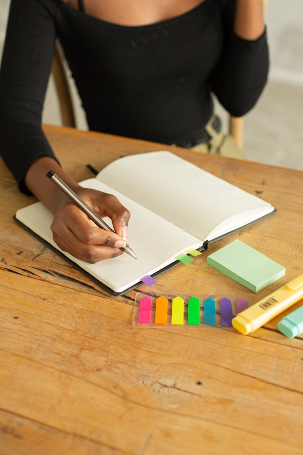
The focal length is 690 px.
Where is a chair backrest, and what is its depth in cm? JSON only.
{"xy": [62, 89], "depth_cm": 121.9}
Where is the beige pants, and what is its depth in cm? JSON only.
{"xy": [219, 144], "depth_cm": 117.3}
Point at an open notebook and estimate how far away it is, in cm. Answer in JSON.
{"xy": [158, 214], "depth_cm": 82.7}
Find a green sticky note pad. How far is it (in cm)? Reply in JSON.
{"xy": [245, 265], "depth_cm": 74.1}
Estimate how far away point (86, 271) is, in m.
0.747
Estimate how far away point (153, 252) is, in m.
0.755
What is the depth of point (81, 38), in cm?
103.8
